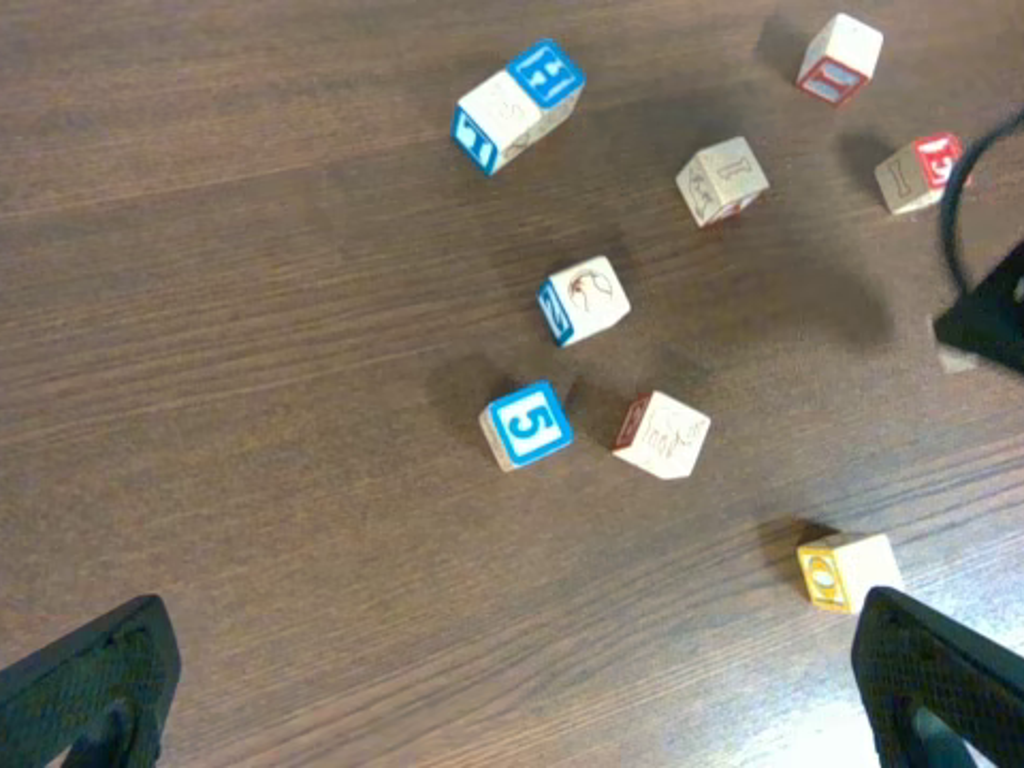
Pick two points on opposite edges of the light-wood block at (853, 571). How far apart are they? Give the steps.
Physical size ≈ 4.2 cm
Opposite edges: (806, 586), (894, 559)
Size in pixels = √((894 - 806)² + (586 - 559)²) = 92 px
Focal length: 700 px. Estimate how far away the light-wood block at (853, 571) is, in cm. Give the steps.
Distance = focal length · physical size / size in pixels = 700 · 4.2 / 92 = 32.0 cm
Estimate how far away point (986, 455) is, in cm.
38.6
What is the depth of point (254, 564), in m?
0.302
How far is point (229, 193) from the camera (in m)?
0.333
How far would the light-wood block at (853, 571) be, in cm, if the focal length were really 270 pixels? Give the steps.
Distance = focal length · physical size / size in pixels = 270 · 4.2 / 92 = 12.3 cm
